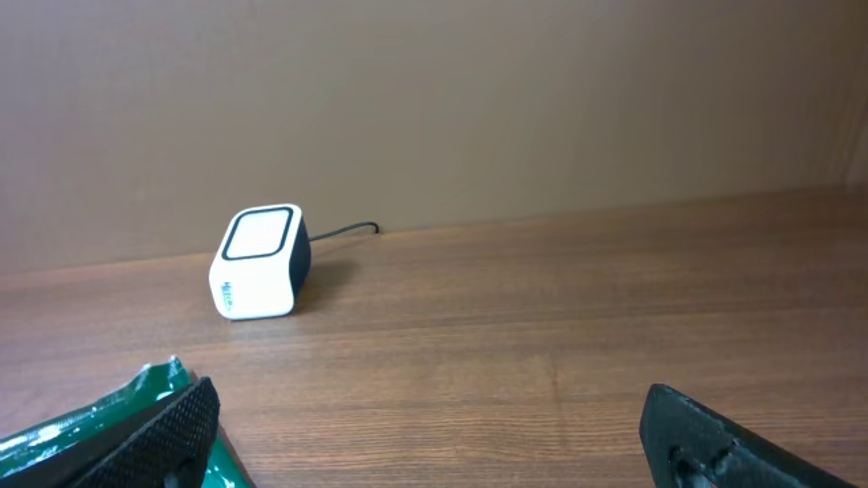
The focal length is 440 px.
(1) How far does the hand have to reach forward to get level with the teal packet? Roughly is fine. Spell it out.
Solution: Sixteen centimetres
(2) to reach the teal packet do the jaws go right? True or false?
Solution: False
